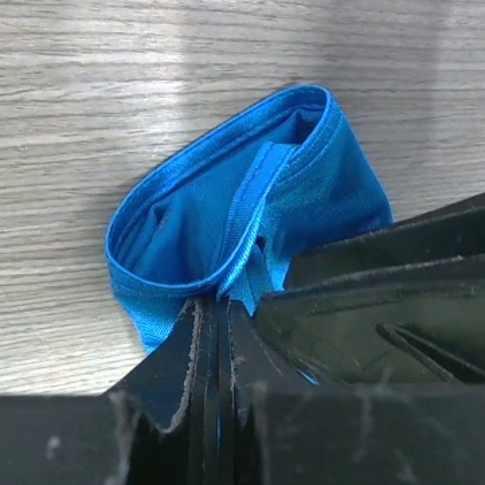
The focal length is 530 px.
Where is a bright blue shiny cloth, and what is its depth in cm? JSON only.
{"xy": [278, 184], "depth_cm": 14.9}
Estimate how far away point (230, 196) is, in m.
0.148
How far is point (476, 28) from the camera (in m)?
0.185
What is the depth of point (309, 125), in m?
0.157
